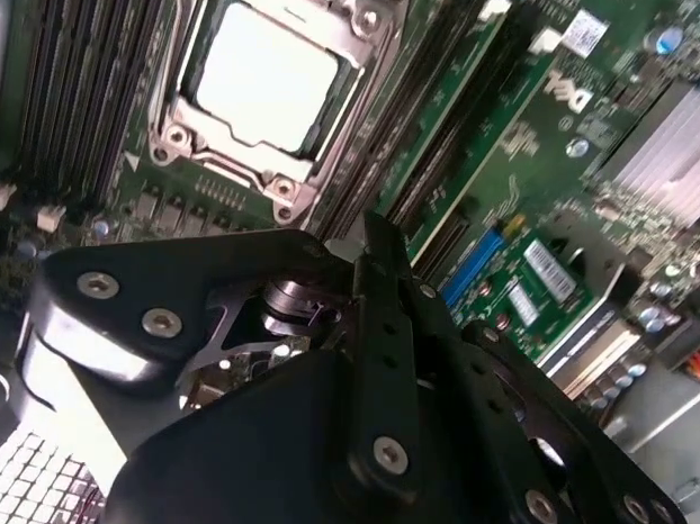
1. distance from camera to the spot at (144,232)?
19.9 centimetres
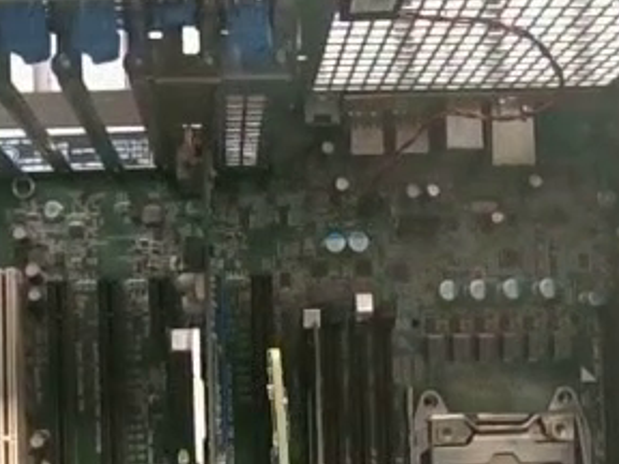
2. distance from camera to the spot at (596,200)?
36.9 centimetres
